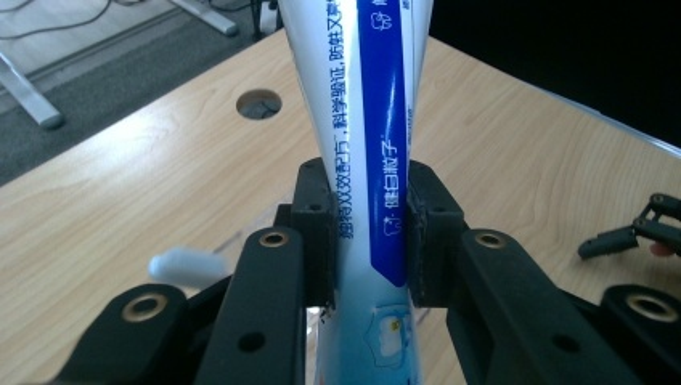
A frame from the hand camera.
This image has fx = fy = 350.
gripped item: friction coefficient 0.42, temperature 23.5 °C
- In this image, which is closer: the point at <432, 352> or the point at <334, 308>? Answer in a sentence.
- It's the point at <334, 308>.
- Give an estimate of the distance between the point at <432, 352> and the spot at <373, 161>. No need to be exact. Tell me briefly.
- approx 21 centimeters
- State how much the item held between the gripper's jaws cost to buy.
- I can't tell its price from the photo.
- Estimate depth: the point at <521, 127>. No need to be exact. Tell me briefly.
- Roughly 38 centimeters.
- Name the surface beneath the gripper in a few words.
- A light wood-look table
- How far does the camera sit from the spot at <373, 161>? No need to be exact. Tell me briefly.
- Roughly 9 centimeters.
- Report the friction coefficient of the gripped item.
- The friction coefficient of the gripped item is 0.42.
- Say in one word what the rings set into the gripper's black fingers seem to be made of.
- Metal
